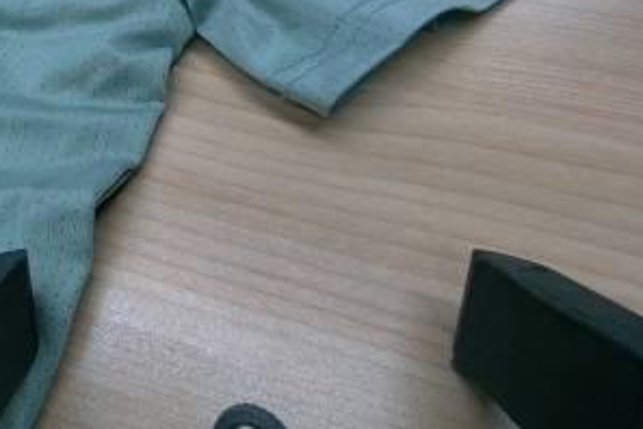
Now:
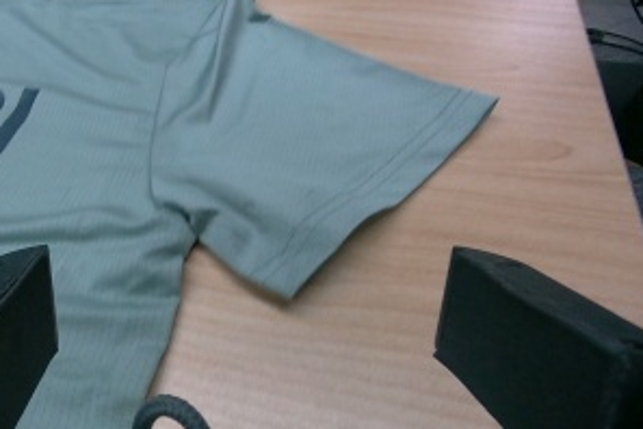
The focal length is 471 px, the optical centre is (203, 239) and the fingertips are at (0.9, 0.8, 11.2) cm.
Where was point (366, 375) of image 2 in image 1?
[430, 222]
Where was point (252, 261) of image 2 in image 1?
[274, 58]
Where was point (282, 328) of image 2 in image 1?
[309, 156]
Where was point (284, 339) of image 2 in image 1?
[312, 169]
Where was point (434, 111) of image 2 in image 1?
out of view
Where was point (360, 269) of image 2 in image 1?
[422, 91]
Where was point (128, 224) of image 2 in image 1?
[97, 2]
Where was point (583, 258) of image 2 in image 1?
out of view
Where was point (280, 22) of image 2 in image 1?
out of view
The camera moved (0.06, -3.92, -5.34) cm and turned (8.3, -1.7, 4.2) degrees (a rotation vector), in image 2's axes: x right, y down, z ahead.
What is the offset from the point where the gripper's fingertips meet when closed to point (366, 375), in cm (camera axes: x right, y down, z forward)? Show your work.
Same point in image 1: (430, 222)
Lens distortion: small
Without the rotation = (430, 222) rotated by (-8.3, 1.7, -4.2) degrees = (449, 273)
Parallax in y = 273 - 375 = -102 px
Pixels from centre = 273 - 239 = 34 px
Depth = (focal length · move down - pixels from centre · move ahead) / parallax = (471 · (-3.92) - 34 · (-5.34)) / (-102) = (-1846.32 - (-181.56)) / (-102) = -1664.76 / (-102) = 16.3 cm
Right of the camera = (x - centre x) · depth / focal length = (366 - 203) · 16.3 / 471 = 5.6 cm
Down from the camera = (y - centre y) · depth / focal length = (375 - 239) · 16.3 / 471 = 4.7 cm
Offset = (right, down, depth) - fingertips = (5.6, 4.7, 16.3) - (0.9, 0.8, 11.2) = (4.7, 3.9, 5.1) cm
Is that point where the fingertips would close? no
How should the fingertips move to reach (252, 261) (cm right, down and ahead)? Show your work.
Same point in image 1: (274, 58)
Lens distortion: small
Without the rotation = (274, 58) rotated by (-8.3, 1.7, -4.2) degrees = (274, 127)
Parallax in y = 127 - 261 = -134 px
Pixels from centre = 127 - 239 = -112 px
Depth = (focal length · move down - pixels from centre · move ahead) / parallax = (471 · (-3.92) - (-112) · (-5.34)) / (-134) = (-1846.32 - 598.08) / (-134) = -2444.4 / (-134) = 18.2 cm
Right of the camera = (x - centre x) · depth / focal length = (252 - 203) · 18.2 / 471 = 1.9 cm
Down from the camera = (y - centre y) · depth / focal length = (261 - 239) · 18.2 / 471 = 0.9 cm
Offset = (right, down, depth) - fingertips = (1.9, 0.9, 18.2) - (0.9, 0.8, 11.2) = (1.0, 0.1, 7.0) cm
Is that point where the fingertips would close? no
